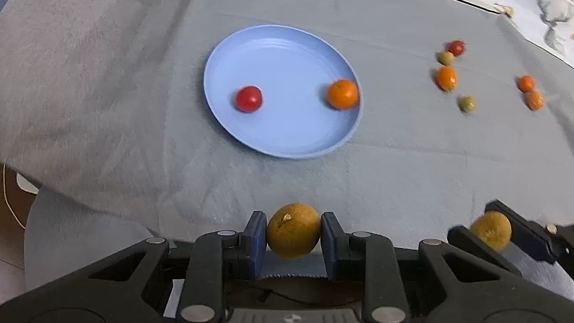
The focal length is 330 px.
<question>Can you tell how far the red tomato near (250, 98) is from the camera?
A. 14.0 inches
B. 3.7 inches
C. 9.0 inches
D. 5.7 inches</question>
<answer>A. 14.0 inches</answer>
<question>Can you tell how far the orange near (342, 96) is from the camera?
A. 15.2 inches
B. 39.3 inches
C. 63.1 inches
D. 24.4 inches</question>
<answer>A. 15.2 inches</answer>
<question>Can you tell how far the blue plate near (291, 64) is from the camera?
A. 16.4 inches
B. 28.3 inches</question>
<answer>A. 16.4 inches</answer>
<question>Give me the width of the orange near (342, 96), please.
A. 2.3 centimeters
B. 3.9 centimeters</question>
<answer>B. 3.9 centimeters</answer>
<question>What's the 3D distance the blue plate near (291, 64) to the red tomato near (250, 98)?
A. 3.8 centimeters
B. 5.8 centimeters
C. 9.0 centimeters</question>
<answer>C. 9.0 centimeters</answer>
